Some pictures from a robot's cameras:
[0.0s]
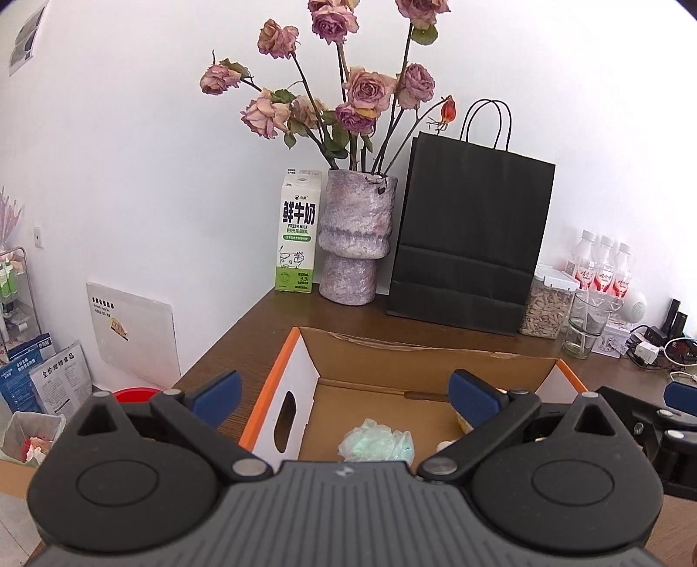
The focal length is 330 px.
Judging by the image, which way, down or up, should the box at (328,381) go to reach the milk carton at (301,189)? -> up
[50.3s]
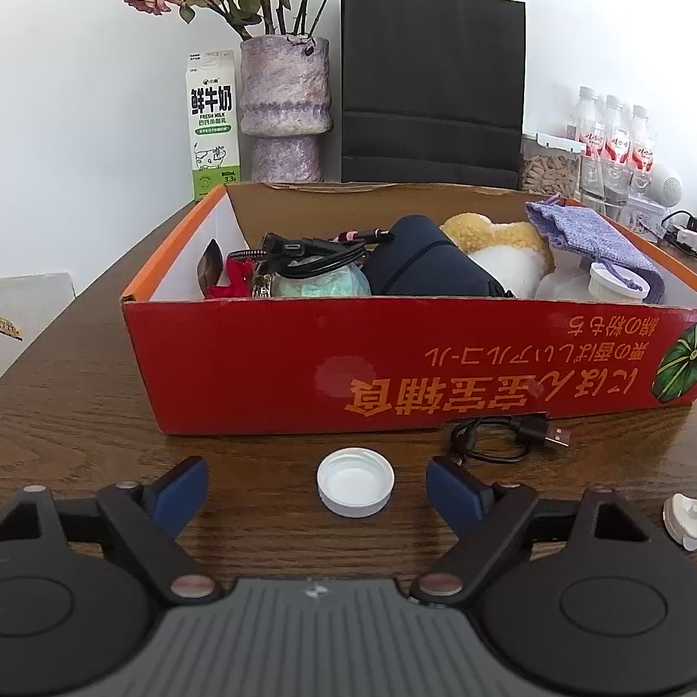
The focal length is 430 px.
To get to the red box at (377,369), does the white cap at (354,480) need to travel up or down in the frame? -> up
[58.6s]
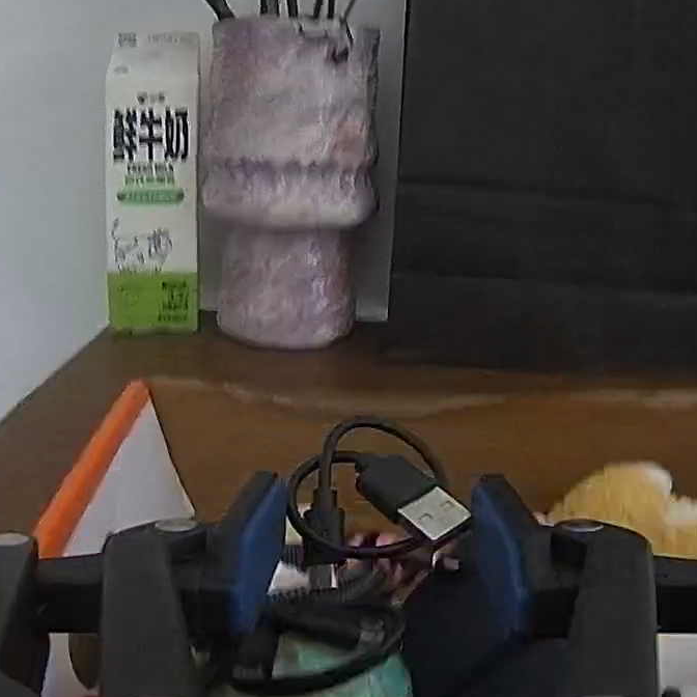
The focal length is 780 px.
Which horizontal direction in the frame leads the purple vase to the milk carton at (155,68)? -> left
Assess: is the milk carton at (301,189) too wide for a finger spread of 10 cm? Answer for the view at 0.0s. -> no
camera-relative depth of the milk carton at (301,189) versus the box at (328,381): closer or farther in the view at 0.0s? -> farther
